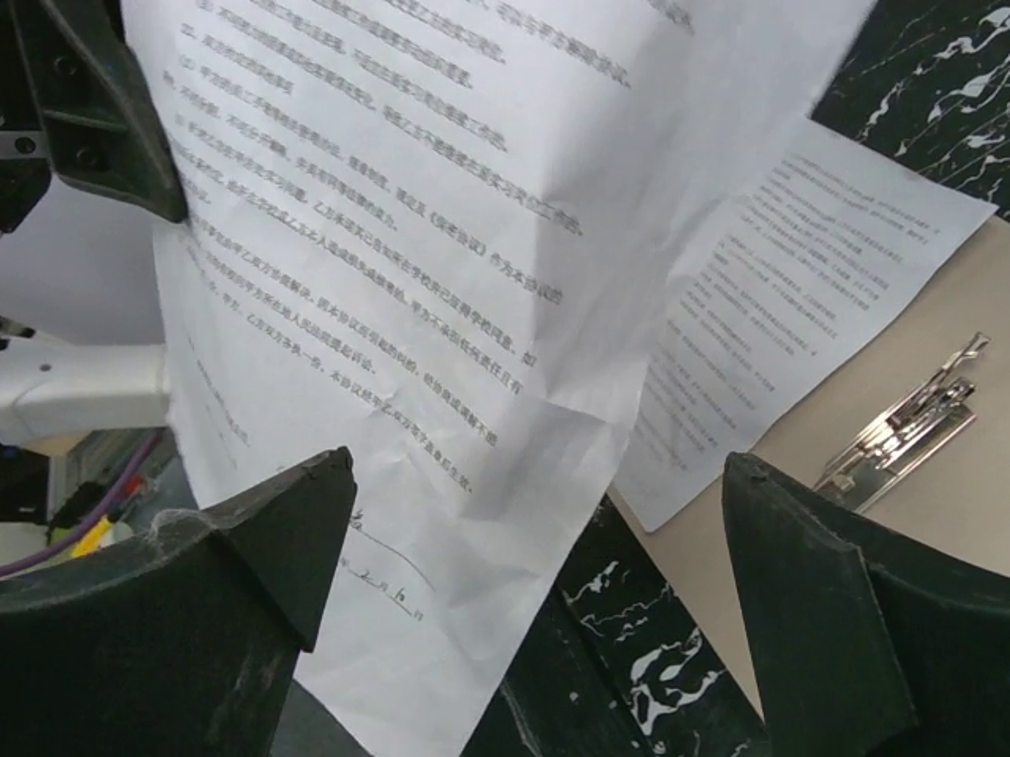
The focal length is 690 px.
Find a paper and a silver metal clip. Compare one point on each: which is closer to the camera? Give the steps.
Paper: pixel (834, 248), depth: about 47.0 cm
Silver metal clip: pixel (922, 421), depth: about 39.5 cm
Comparison: 39.5 < 47.0
Closer: silver metal clip
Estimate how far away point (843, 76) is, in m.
0.53
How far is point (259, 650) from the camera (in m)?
0.10
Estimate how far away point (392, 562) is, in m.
0.20
